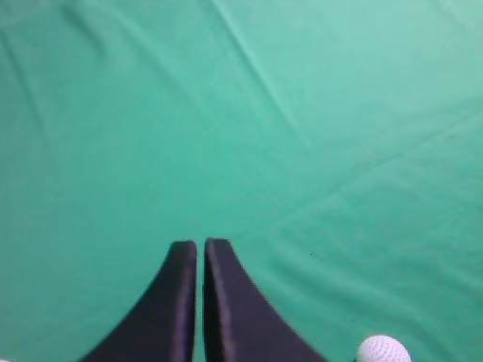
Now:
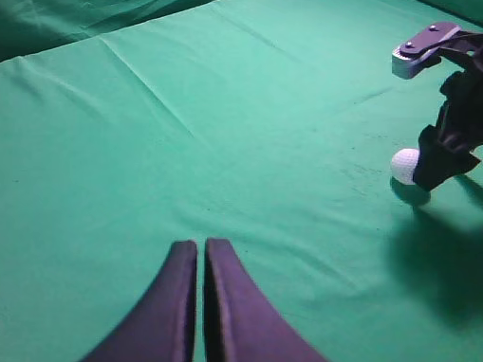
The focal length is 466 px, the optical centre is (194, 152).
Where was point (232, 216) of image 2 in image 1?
[339, 266]
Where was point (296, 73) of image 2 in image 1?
[434, 32]
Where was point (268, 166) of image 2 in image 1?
[387, 192]
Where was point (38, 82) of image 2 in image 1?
[96, 19]
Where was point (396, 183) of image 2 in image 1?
out of view
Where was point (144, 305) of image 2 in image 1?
on the gripper
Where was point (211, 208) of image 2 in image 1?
[314, 252]
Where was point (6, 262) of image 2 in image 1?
[80, 305]
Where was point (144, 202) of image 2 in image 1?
[235, 233]
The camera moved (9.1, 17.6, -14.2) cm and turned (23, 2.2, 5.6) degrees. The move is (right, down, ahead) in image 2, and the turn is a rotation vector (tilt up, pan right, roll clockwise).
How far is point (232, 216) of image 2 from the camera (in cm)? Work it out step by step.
Same point in image 1: (339, 266)
Lens distortion: small
With the camera's turn undone = (339, 266) rotated by (-23, -2.2, -5.6) degrees = (369, 478)
Parallax in y = 478 - 216 = 262 px
Pixels from centre = 478 - 152 = 326 px
Depth = (focal length * move down - pixels from centre * move ahead) / parallax = (466 * 17.6 - 326 * (-14.2)) / 262 = (8201.6 - (-4629.2)) / 262 = 12830.8 / 262 = 49.0 cm
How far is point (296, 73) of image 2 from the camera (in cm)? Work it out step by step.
Same point in image 1: (434, 32)
Lens distortion: small
With the camera's turn undone = (434, 32) rotated by (-23, -2.2, -5.6) degrees = (402, 201)
Parallax in y = 201 - 73 = 128 px
Pixels from centre = 201 - 152 = 49 px
Depth = (focal length * move down - pixels from centre * move ahead) / parallax = (466 * 17.6 - 49 * (-14.2)) / 128 = (8201.6 - (-695.8)) / 128 = 8897.4 / 128 = 69.5 cm
